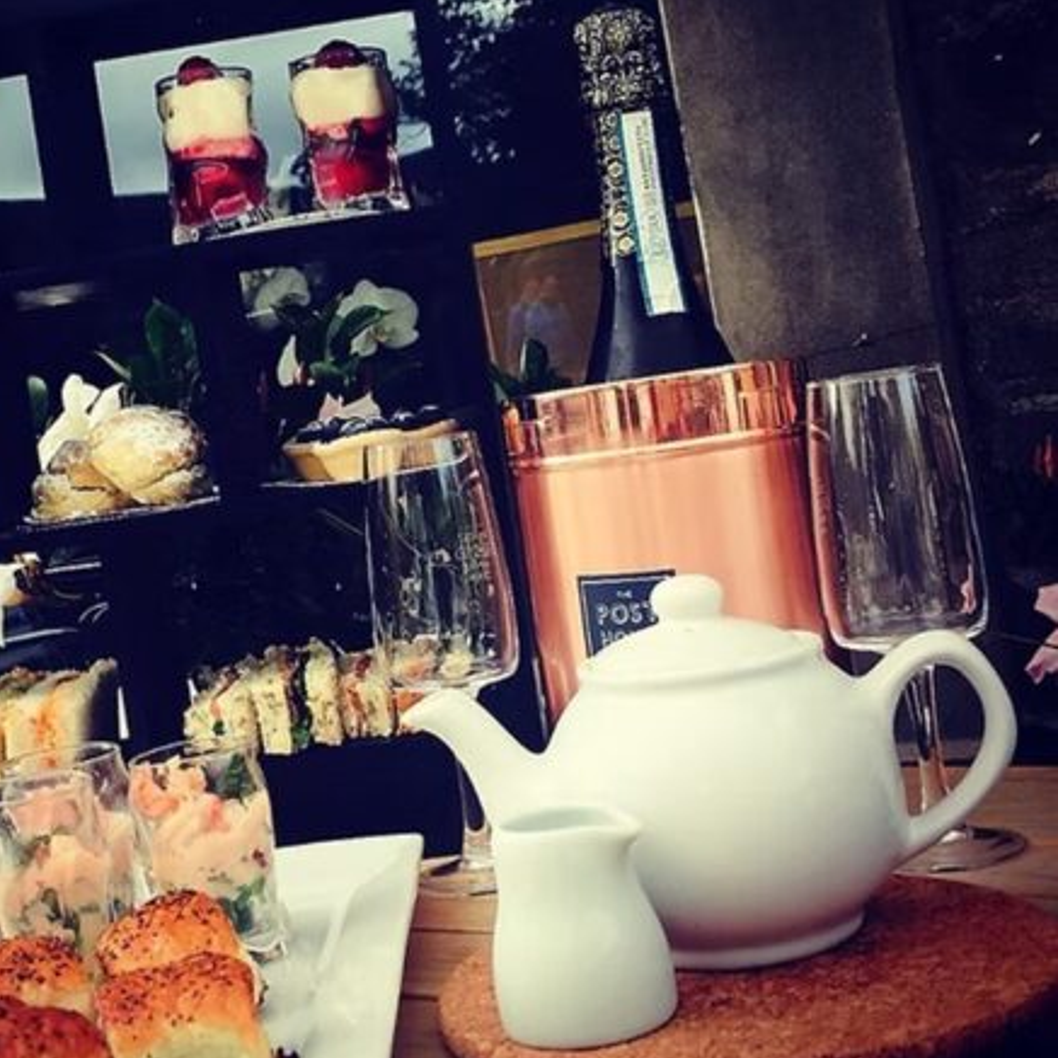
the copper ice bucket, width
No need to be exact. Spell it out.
fourteen centimetres

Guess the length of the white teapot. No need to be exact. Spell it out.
twenty-two centimetres

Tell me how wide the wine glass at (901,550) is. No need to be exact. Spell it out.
seven centimetres

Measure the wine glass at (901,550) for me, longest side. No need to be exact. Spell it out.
twenty-two centimetres

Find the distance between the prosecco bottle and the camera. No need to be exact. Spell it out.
one hundred twelve centimetres

